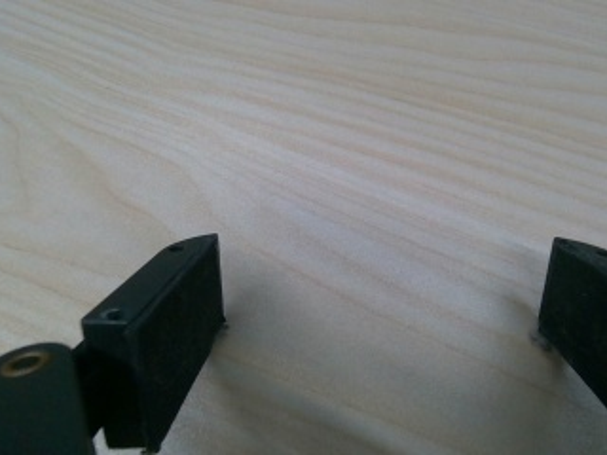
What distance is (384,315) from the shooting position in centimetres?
10.1

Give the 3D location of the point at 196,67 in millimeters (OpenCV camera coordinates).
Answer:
(-38, -57, 151)

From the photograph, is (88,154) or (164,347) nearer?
(164,347)

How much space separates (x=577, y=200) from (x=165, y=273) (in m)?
0.112

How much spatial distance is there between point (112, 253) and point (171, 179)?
0.027 meters

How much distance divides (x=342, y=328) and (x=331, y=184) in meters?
0.043

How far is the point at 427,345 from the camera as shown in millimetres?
96

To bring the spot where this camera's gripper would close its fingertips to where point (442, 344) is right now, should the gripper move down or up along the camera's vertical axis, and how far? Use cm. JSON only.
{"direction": "down", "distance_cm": 2.1}

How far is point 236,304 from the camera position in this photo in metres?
0.105

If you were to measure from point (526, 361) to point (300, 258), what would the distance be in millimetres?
61

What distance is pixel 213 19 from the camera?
164 millimetres

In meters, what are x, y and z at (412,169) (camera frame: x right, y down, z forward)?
(0.033, -0.017, 0.122)

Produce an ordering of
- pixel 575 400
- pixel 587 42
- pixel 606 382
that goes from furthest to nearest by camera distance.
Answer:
pixel 587 42, pixel 575 400, pixel 606 382

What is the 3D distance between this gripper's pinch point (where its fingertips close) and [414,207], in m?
0.018

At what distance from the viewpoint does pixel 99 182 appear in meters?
0.128

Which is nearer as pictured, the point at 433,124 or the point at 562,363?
the point at 562,363

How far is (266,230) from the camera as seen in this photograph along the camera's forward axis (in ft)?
0.378

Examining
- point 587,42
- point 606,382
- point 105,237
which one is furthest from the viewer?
point 587,42

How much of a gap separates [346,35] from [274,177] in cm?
7.0

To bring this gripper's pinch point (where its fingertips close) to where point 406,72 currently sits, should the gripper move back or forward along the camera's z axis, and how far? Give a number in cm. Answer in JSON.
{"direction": "forward", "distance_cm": 3.2}

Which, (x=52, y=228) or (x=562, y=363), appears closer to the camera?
(x=562, y=363)

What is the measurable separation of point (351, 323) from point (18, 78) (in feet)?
0.476

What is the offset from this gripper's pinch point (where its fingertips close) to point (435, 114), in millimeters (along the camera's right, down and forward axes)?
(24, -44, 21)

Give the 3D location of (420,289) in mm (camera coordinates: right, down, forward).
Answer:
(30, 16, 103)

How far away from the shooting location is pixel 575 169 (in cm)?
11.8

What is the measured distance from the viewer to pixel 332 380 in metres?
0.094

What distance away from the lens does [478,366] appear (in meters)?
0.093
